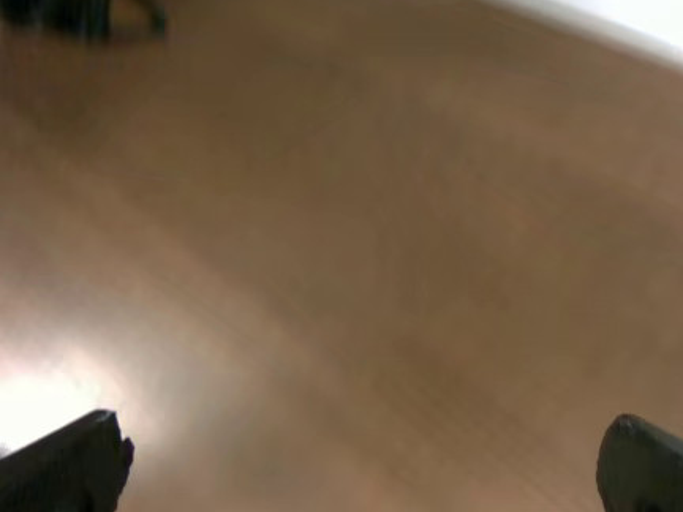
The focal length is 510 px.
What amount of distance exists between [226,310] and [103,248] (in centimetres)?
18.6

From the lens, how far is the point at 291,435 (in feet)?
1.547

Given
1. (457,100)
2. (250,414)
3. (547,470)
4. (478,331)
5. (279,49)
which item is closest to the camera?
(547,470)

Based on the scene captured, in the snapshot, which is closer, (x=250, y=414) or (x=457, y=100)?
(x=250, y=414)

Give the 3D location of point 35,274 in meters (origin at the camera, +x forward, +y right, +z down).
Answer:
(0.622, -0.364, 0.021)

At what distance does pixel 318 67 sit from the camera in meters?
0.597

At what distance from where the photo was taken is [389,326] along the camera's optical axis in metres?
0.477

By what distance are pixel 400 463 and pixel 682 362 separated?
0.243 meters

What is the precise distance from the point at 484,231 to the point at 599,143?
13.8cm

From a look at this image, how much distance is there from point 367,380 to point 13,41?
0.745 m

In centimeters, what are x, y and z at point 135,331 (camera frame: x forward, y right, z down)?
(55.6, -22.0, 8.0)

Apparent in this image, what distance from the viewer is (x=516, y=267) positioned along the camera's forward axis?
0.459 m

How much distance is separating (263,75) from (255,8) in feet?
0.357

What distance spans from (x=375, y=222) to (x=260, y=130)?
0.610 feet

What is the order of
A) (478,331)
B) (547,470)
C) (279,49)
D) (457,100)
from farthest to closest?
(279,49)
(457,100)
(478,331)
(547,470)

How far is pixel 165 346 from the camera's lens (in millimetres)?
539

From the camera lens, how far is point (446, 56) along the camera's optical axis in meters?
0.551

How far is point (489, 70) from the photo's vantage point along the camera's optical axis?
53.0cm

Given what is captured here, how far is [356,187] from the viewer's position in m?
0.532

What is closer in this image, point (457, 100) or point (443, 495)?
point (443, 495)

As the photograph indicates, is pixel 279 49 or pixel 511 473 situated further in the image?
pixel 279 49

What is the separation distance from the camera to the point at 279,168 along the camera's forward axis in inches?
22.38

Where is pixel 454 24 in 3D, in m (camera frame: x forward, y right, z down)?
(0.561, 0.126, -0.258)
